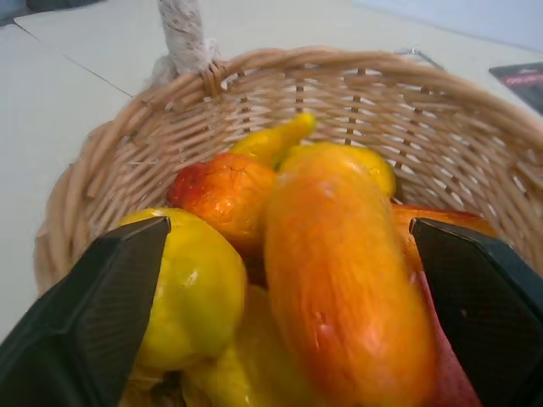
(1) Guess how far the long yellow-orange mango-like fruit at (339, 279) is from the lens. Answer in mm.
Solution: ~85 mm
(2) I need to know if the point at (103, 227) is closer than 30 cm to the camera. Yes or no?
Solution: yes
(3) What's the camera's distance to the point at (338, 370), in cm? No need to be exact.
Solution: ~8 cm
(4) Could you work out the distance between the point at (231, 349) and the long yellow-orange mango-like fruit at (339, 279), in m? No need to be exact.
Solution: ~0.06 m
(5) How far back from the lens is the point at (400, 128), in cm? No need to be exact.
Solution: ~19 cm
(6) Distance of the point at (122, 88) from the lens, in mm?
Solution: ~365 mm
